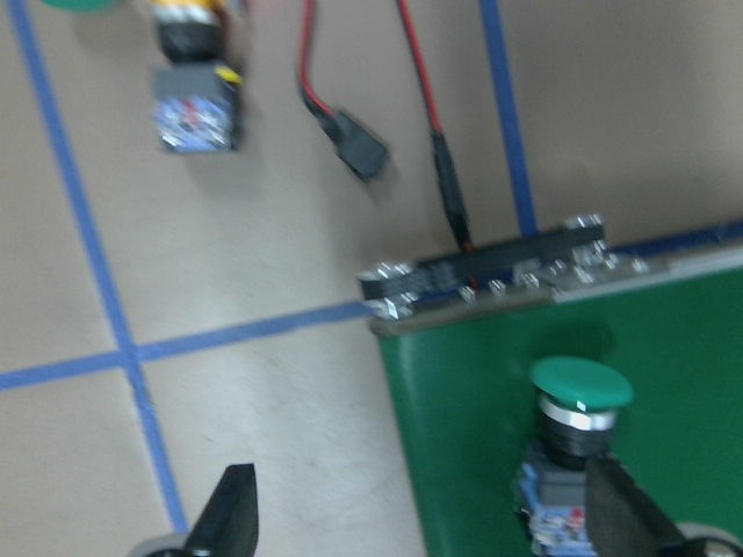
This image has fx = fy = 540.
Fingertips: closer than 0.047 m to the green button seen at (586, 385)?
no
